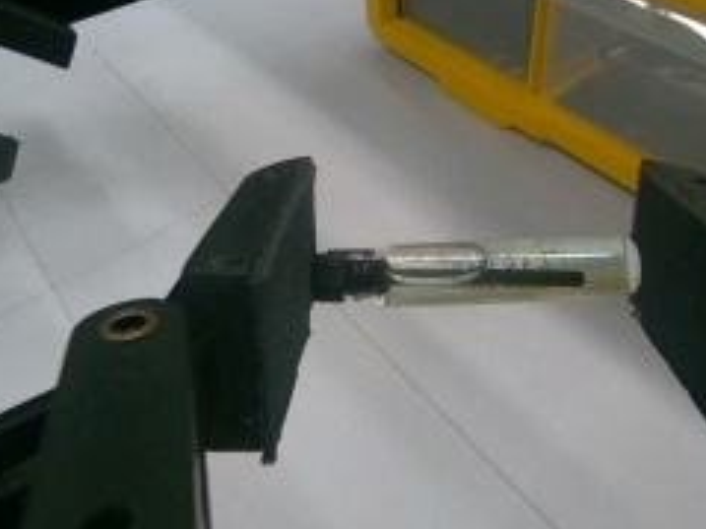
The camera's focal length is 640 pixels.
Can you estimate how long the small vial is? approx. 0.043 metres
